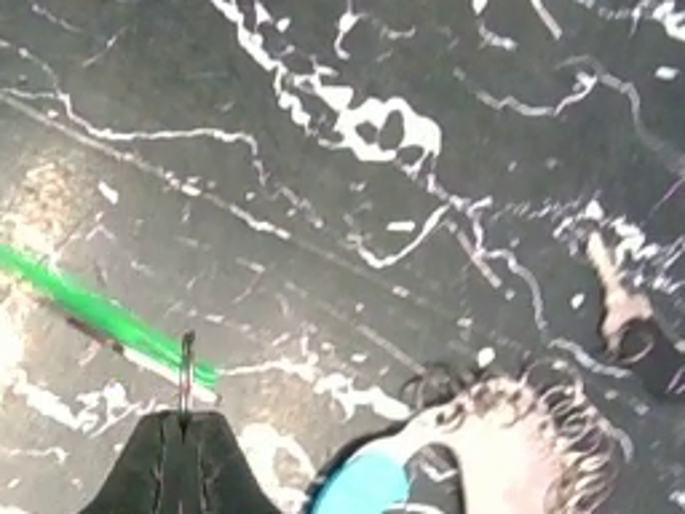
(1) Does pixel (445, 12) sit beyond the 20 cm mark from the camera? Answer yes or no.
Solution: Yes.
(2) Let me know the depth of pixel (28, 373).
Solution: About 33.9 cm.
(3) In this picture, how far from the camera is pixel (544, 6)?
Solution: About 43.0 cm.
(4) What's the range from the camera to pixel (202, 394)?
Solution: About 36.9 cm.
